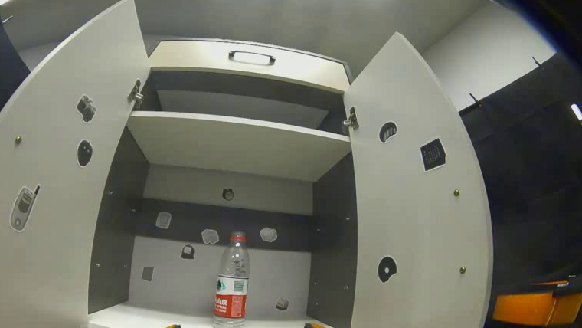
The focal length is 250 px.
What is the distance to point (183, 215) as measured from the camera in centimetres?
57.4

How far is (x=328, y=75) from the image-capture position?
1.903 feet

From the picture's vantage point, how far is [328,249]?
21.22 inches

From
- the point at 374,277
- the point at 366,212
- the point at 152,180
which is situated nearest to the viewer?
the point at 374,277

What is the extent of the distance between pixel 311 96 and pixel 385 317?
0.543 m

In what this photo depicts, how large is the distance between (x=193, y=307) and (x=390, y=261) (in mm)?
489

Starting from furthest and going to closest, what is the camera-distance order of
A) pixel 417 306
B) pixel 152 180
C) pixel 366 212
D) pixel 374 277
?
pixel 152 180 > pixel 366 212 > pixel 374 277 > pixel 417 306

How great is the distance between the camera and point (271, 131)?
1.539 feet

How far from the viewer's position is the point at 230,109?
0.643 m

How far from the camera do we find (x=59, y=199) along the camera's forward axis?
0.189 meters

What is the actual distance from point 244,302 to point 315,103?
1.771 ft

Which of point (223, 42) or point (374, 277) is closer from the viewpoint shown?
point (374, 277)

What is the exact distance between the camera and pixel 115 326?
0.228 meters

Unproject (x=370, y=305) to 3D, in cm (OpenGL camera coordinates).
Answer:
(14.1, -24.4, -31.8)

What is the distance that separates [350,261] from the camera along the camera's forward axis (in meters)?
0.432

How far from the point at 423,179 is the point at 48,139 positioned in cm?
45.6

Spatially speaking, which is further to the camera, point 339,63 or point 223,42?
point 339,63

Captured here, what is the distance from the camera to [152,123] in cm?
42.3

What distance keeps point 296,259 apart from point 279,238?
0.081 metres

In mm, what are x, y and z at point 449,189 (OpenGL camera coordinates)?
(194, -23, -252)

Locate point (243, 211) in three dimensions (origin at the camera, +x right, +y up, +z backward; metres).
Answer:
(-0.124, -0.143, -0.628)

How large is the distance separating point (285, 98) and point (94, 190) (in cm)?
48.1

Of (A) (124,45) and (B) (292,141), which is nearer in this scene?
(A) (124,45)
